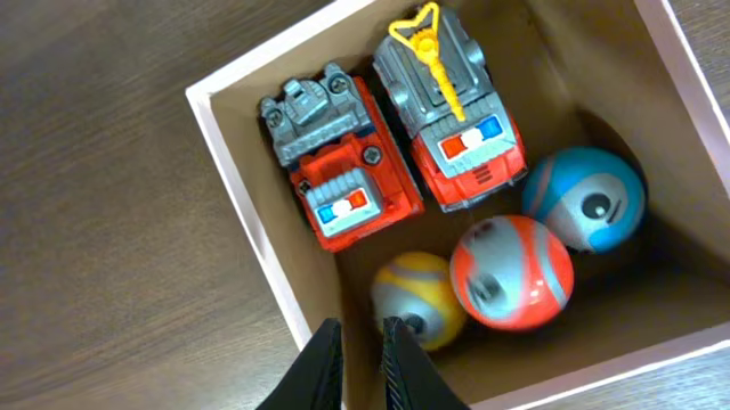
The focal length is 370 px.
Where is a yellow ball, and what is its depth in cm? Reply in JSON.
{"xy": [415, 298], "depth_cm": 20.3}
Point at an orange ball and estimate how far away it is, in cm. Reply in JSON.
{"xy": [510, 273], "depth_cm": 18.0}
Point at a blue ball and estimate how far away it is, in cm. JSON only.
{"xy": [589, 199], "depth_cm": 19.0}
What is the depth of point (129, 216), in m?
0.30
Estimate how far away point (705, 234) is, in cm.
16.2
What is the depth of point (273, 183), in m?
0.20
